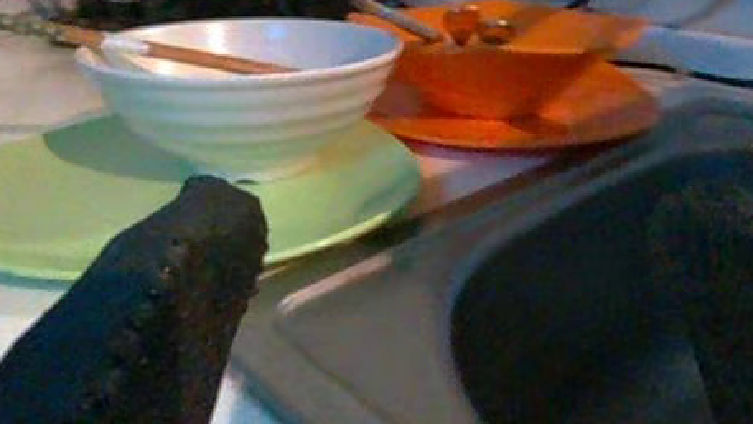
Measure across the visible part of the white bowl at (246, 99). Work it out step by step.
True size ~ 12.2 cm
Endpoints: (104, 99), (373, 99)
Size in the image = 373 - 104 = 269 px
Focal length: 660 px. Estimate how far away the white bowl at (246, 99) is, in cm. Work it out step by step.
Distance = focal length * true size / size in the image = 660 * 12.2 / 269 = 29.9 cm
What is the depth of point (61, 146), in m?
0.373
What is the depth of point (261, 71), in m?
0.365
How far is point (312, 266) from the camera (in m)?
0.269
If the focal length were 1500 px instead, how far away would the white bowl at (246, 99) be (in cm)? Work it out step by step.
Distance = focal length * true size / size in the image = 1500 * 12.2 / 269 = 68.0 cm
